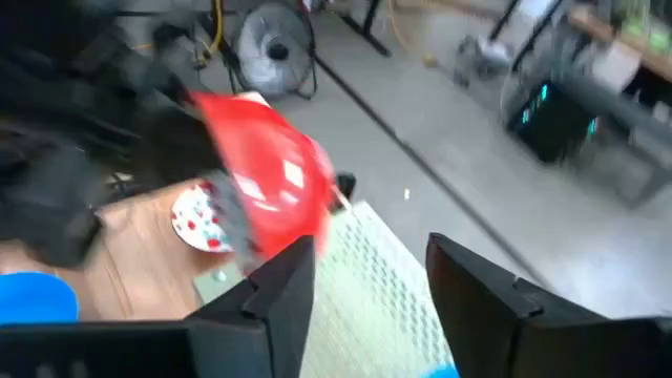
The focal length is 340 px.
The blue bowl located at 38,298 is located 0.434 m from the end effector's fingertips.
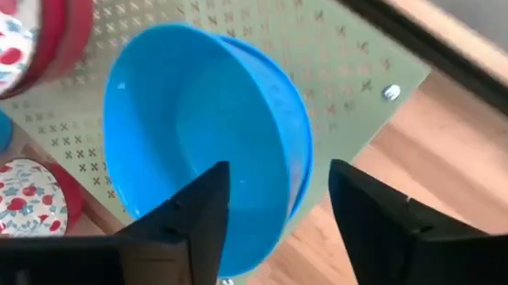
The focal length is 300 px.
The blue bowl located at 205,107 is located 0.098 m from the end effector's fingertips.
